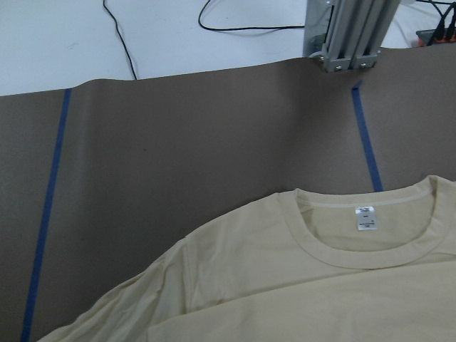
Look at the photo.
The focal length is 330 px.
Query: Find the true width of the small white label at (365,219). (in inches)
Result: 0.8 inches.
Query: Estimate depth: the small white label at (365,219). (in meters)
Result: 0.364 meters.
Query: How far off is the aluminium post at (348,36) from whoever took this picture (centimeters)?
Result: 39.0 centimeters.
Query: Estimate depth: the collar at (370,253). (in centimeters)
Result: 35.0 centimeters.
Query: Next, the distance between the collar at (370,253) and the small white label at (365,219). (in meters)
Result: 0.037 meters.
